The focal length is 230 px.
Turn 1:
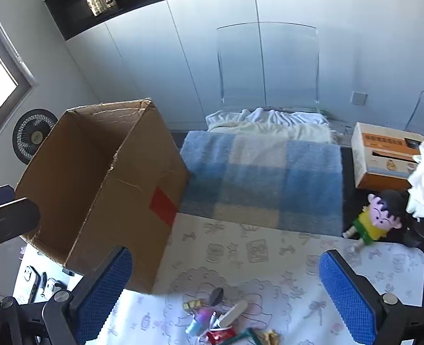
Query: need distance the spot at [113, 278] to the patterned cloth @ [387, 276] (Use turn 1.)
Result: 454 mm
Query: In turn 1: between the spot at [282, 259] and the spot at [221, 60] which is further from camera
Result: the spot at [221, 60]
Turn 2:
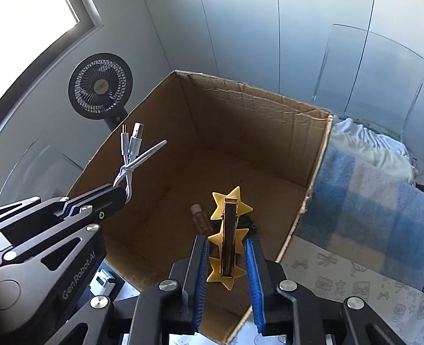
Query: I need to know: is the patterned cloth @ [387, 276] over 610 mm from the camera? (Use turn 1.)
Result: no
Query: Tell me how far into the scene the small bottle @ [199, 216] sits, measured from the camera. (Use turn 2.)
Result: 415 mm
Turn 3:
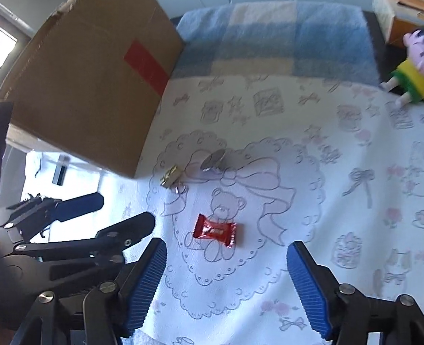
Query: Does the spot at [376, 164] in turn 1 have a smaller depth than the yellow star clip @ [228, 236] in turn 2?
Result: no
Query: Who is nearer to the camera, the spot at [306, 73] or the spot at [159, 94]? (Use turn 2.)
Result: the spot at [159, 94]
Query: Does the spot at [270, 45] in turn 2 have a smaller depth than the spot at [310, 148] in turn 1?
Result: no
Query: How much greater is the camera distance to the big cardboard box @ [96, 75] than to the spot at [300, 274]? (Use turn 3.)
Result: 150 mm
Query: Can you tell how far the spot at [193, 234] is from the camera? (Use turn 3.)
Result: 253 mm
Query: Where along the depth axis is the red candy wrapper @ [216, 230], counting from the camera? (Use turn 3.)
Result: 244 mm
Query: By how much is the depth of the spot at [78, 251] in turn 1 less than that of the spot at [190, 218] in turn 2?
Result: 216 mm
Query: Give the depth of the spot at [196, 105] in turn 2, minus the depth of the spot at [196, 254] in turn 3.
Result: 156 mm
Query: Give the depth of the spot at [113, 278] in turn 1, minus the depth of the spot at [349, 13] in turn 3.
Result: -193 mm
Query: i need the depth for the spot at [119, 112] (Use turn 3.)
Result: 283 mm
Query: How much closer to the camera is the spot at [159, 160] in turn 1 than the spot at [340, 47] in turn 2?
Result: 425 mm
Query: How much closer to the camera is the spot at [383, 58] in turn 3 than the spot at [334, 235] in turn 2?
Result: 134 mm
